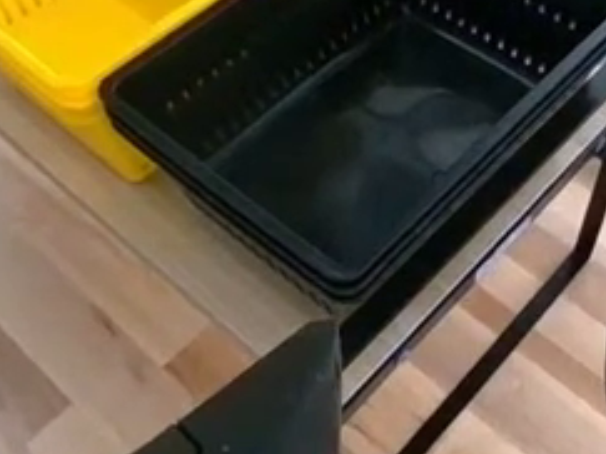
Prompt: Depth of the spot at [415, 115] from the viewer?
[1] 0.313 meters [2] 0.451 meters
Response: 1

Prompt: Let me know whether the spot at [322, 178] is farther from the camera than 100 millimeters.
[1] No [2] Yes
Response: 2

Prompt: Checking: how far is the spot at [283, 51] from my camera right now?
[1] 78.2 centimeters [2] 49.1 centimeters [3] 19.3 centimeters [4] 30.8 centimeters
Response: 4

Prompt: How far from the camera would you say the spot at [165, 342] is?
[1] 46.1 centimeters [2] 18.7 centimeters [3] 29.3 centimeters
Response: 1

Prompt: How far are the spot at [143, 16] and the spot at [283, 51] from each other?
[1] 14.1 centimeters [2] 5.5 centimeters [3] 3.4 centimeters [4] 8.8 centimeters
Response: 4

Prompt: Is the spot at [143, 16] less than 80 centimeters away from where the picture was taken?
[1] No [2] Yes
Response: 2

